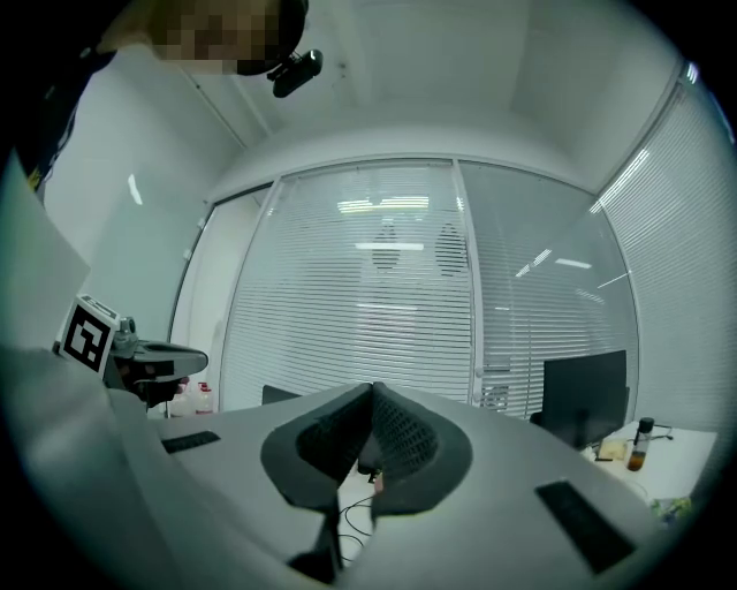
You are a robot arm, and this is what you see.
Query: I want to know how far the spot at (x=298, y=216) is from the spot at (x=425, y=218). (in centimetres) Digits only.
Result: 77.5
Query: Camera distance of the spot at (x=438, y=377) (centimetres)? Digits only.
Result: 62.7
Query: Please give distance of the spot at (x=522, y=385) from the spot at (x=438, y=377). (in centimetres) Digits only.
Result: 36.9
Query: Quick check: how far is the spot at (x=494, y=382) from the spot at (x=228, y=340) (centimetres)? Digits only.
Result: 136.3
